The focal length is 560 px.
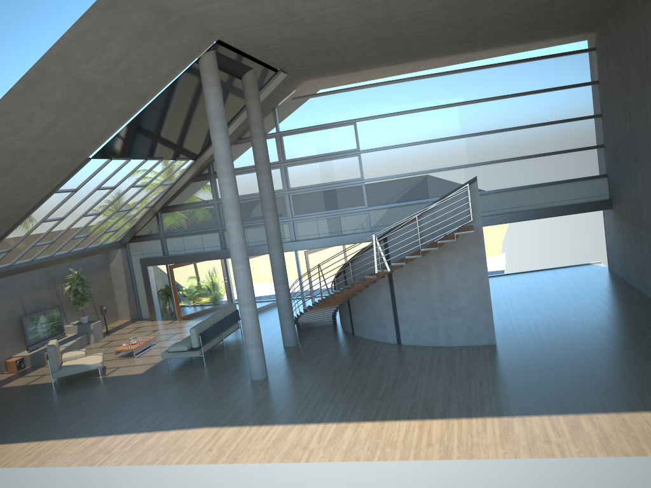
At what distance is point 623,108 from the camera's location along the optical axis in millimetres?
14344

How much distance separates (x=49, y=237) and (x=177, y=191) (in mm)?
4888

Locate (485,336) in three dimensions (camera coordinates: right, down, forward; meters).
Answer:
(3.45, 2.00, 12.17)

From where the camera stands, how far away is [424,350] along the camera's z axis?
12450 millimetres

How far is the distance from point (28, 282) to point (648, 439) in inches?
652

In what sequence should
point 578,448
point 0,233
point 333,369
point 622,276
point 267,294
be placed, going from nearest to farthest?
point 578,448, point 333,369, point 0,233, point 622,276, point 267,294

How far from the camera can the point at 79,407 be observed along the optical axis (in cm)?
1202

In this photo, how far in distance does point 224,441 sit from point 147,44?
689 cm

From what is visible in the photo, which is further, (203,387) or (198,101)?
(198,101)

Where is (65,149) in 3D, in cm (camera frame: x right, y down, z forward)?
(-522, -190, 1132)

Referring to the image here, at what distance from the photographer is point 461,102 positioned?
55.3 feet

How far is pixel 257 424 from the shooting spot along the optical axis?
32.0 ft

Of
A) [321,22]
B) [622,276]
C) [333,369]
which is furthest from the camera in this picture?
[622,276]

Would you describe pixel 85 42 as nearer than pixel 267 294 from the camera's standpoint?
Yes

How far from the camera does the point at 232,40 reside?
11.6 meters

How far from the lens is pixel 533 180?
1706 centimetres

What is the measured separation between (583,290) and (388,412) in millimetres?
8773

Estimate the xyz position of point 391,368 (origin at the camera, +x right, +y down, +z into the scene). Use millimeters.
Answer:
(1369, 2562, 11619)

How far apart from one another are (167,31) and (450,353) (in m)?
8.40

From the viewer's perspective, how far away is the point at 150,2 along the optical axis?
28.8 feet

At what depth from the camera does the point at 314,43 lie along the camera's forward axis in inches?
505

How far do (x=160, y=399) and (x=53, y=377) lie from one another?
3687 mm

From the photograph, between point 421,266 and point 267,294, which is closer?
point 421,266
